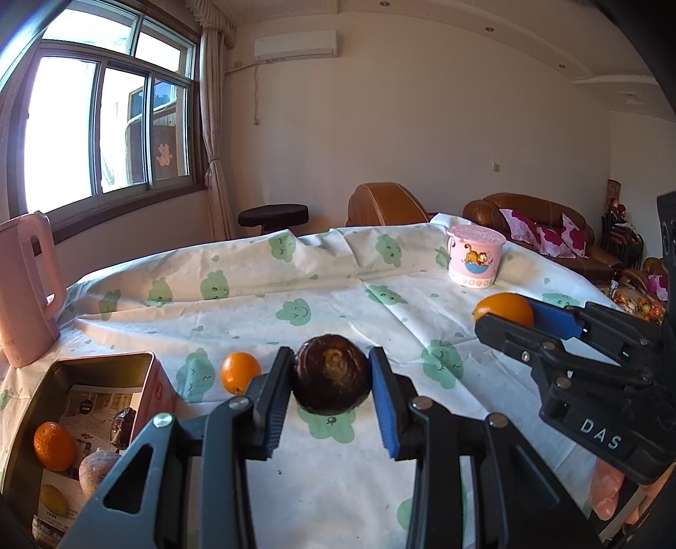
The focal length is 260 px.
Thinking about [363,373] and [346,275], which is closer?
[363,373]

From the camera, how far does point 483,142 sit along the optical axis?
2017mm

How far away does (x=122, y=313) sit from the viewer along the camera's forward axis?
28.8 cm

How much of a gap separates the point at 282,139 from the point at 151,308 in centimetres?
233.8

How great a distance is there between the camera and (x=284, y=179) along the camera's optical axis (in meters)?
2.307

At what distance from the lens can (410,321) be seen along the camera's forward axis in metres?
0.290

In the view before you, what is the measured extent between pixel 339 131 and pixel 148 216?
1791 millimetres

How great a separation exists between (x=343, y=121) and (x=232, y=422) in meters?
2.546

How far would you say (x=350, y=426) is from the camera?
17.4 cm

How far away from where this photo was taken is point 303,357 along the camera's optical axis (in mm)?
105

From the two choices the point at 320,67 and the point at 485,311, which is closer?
the point at 485,311

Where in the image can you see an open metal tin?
(102, 363)

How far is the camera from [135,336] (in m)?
0.251

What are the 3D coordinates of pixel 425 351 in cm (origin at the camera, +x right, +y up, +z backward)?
(9.5, -6.3, -24.2)

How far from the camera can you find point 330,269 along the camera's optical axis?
392 millimetres

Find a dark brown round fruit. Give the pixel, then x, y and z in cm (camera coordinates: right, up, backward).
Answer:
(332, 378), at (0.1, -3.7, -10.2)

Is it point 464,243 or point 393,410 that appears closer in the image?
point 393,410

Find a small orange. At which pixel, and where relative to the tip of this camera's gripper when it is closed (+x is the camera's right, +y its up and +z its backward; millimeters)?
[240,372], offset (-73, -33, -63)

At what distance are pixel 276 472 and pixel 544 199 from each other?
357.5 centimetres

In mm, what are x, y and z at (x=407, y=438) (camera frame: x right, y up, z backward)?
(23, -45, -67)
